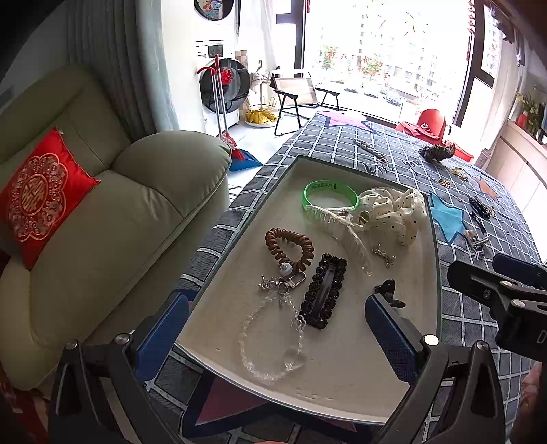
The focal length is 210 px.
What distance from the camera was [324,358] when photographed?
0.154 metres

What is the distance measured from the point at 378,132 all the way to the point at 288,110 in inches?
43.38

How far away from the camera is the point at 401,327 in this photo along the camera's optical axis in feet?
0.239

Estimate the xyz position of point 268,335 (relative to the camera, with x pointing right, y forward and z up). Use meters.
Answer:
(-0.006, 0.168, -0.087)

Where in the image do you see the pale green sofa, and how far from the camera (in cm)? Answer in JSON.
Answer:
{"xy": [103, 222], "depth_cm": 37.8}

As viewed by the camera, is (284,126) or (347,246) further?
(284,126)

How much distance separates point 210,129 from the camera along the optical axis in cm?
133.9

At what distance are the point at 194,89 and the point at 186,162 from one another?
0.703 m

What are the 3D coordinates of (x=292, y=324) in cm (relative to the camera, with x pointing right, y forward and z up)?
(1.5, 17.4, -8.0)

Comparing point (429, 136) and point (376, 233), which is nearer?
point (376, 233)

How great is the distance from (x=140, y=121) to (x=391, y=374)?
104.3 centimetres

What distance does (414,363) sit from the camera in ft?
0.179

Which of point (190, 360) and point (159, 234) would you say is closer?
point (190, 360)

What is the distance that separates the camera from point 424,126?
1363 mm

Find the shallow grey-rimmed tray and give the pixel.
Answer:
(359,171)

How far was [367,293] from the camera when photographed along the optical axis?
191mm

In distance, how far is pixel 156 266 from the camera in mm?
437

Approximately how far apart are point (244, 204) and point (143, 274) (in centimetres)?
31.8

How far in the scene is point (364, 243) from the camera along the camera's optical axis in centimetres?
23.1
